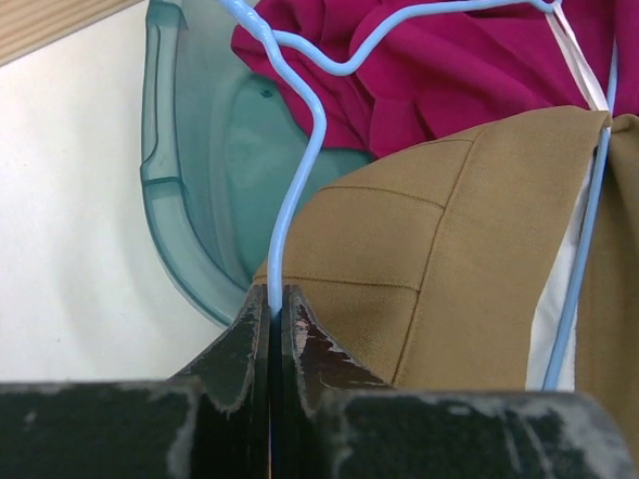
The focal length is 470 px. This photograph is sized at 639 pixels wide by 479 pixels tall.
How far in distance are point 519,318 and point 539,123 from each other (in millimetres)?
82

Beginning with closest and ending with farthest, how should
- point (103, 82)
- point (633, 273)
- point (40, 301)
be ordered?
point (633, 273)
point (40, 301)
point (103, 82)

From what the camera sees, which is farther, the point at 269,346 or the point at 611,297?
the point at 611,297

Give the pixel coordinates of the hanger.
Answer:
[280, 263]

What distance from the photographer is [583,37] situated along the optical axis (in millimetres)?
248

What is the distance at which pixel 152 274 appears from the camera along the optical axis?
0.258m

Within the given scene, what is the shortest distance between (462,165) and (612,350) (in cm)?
8.6

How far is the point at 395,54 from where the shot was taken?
0.259 m

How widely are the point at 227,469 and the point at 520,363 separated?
5.16 inches

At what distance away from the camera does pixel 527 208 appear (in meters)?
0.174

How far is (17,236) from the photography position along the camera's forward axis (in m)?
0.252

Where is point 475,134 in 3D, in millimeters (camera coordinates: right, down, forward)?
(61, -41, 188)

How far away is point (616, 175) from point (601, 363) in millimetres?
82

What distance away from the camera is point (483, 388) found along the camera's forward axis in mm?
152

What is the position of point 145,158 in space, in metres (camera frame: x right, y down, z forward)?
(-0.074, -0.034, 0.194)

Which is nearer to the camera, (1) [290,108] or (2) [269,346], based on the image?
(2) [269,346]

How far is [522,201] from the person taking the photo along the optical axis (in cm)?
17.5

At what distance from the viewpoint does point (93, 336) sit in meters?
0.239
